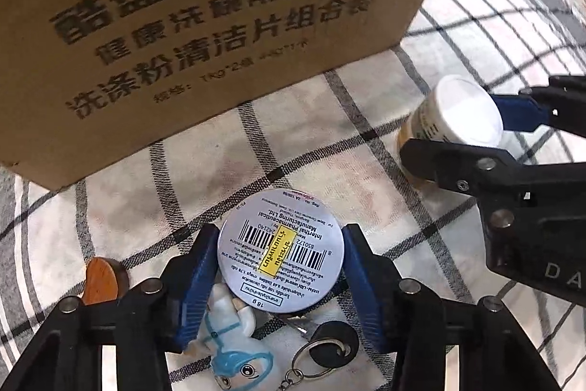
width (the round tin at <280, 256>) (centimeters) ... 4.7
